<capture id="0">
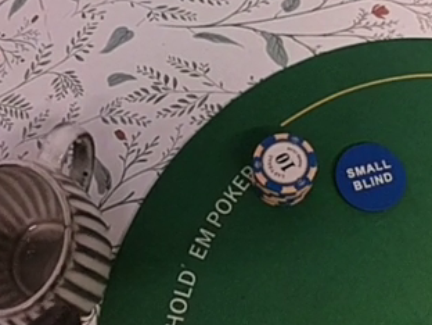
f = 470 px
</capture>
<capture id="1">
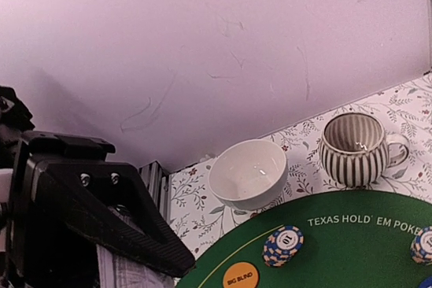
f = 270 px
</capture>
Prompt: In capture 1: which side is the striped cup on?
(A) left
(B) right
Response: B

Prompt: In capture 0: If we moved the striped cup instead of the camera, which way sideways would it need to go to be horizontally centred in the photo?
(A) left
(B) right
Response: B

